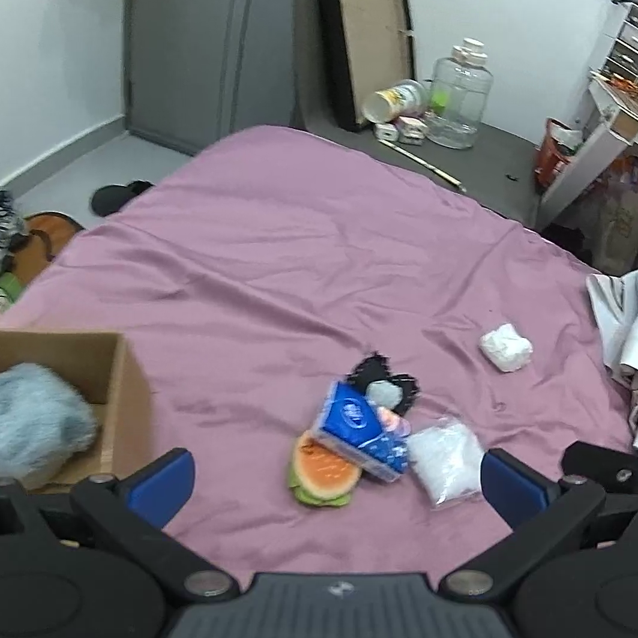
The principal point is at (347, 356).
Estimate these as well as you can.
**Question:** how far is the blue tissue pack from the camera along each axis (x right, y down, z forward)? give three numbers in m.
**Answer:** [0.015, 0.057, 0.305]

